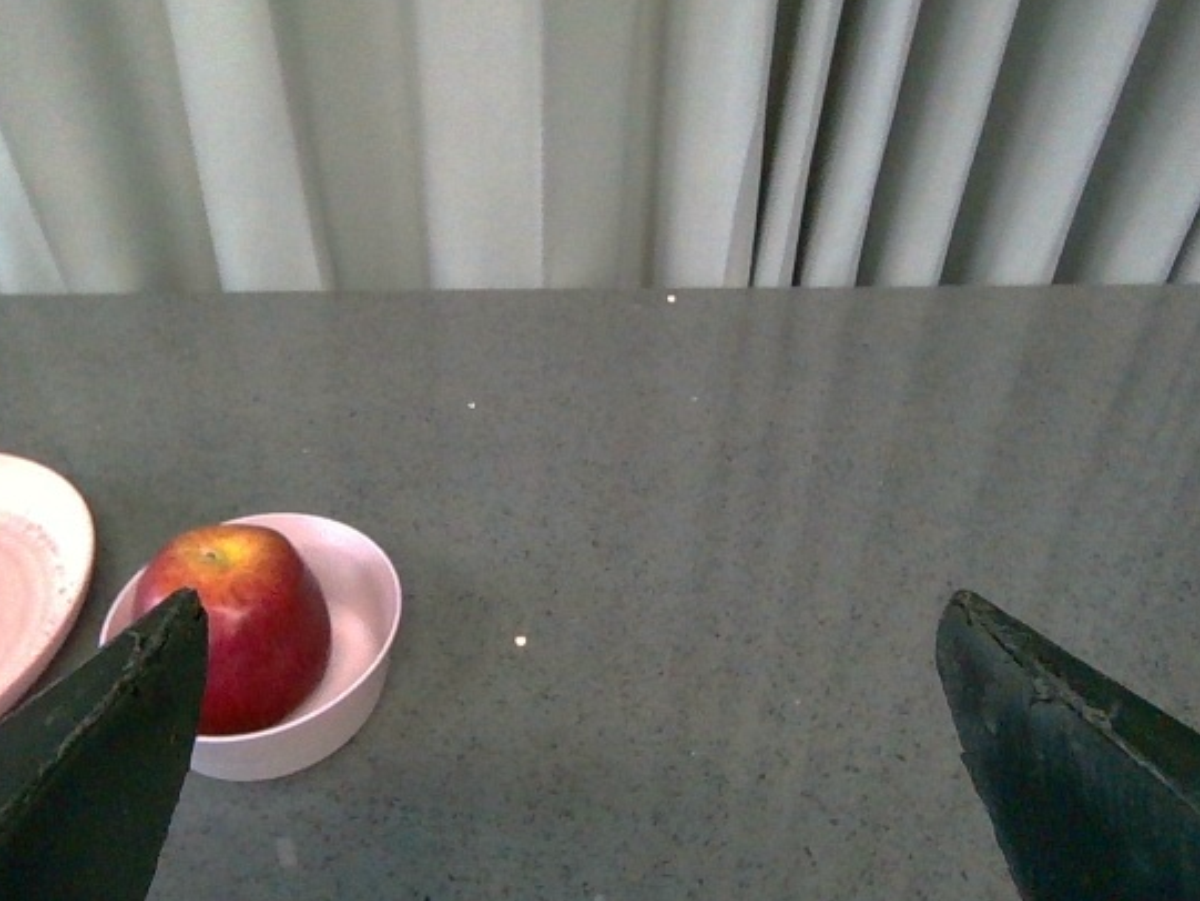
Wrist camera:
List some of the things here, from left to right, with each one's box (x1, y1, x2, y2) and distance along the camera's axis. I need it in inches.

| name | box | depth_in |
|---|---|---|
| pink bowl | [100, 513, 401, 781] | 16.2 |
| red apple | [133, 524, 330, 735] | 13.2 |

